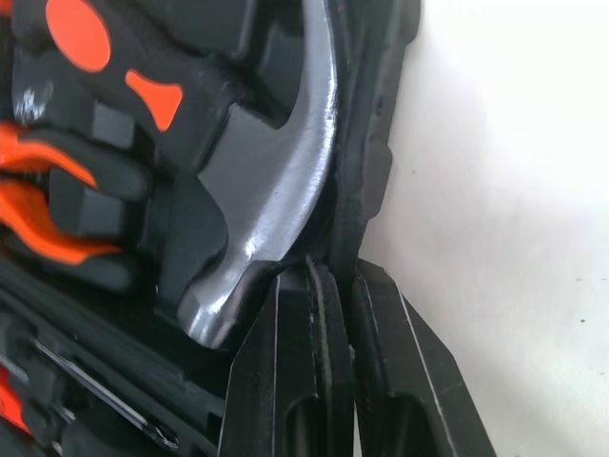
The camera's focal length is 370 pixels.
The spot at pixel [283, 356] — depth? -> 6.2 cm
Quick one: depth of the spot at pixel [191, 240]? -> 12.0 cm
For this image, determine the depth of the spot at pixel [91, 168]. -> 13.4 cm
